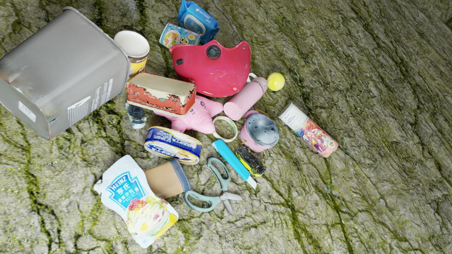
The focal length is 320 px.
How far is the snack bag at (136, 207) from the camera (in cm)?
71.8
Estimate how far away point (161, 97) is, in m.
0.797
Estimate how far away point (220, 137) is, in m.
0.968
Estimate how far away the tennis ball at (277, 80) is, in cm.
116.2
